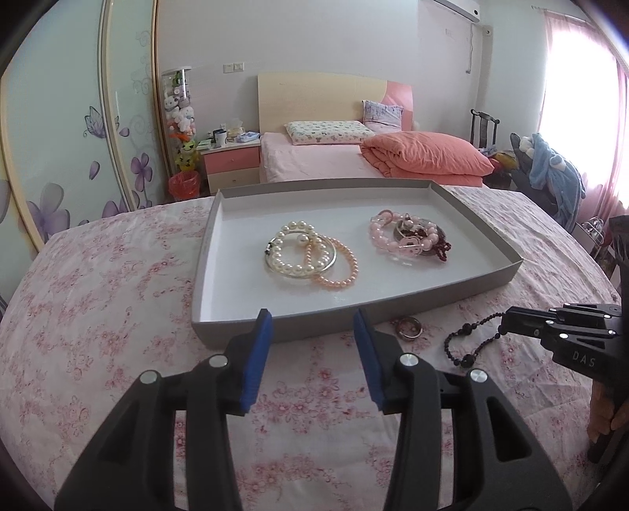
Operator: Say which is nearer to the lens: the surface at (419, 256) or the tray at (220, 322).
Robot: tray at (220, 322)
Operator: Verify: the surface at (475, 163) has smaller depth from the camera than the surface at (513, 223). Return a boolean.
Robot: False
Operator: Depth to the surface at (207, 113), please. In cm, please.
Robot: 165.2
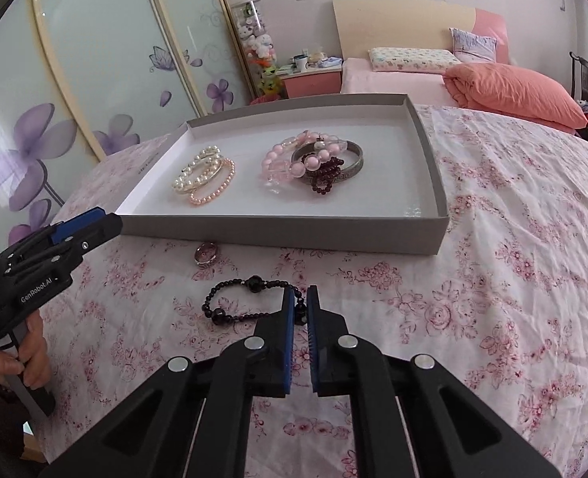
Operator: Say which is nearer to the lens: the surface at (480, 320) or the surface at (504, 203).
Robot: surface at (480, 320)
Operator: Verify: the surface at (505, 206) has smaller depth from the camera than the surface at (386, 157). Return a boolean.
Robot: True
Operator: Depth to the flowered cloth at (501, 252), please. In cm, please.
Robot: 12.5
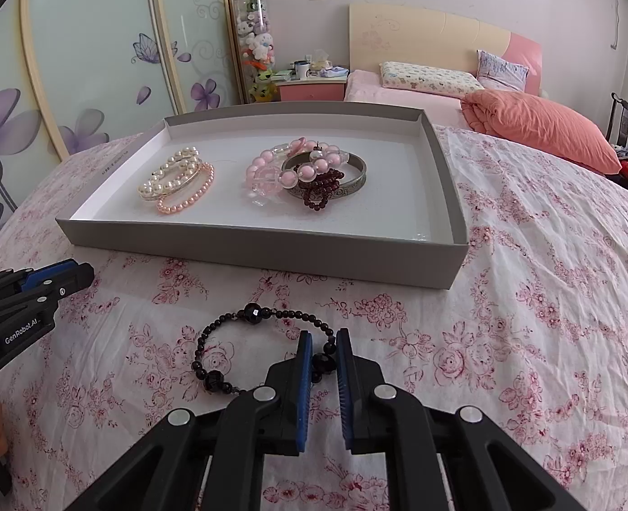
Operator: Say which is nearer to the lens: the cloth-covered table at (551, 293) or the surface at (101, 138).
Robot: cloth-covered table at (551, 293)
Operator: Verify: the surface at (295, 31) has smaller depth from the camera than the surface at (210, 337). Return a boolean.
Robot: False
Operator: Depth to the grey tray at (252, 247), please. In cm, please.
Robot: 14.3
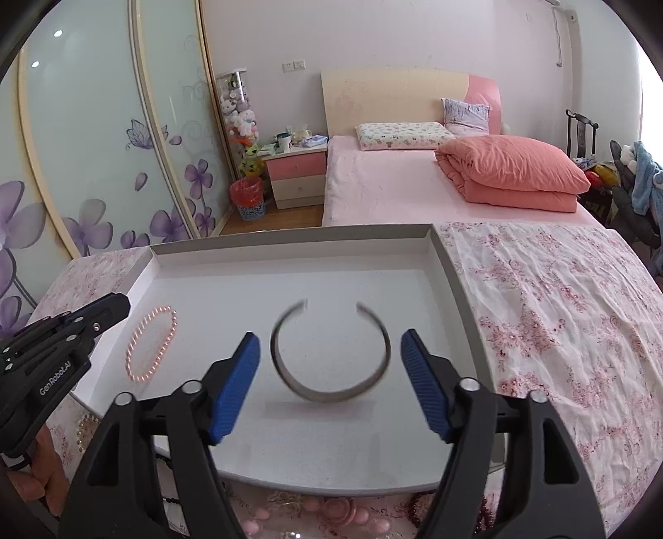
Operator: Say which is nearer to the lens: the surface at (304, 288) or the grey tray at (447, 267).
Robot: grey tray at (447, 267)
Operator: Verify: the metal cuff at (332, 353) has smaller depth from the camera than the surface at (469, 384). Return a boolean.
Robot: False
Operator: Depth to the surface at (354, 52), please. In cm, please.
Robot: 140.8
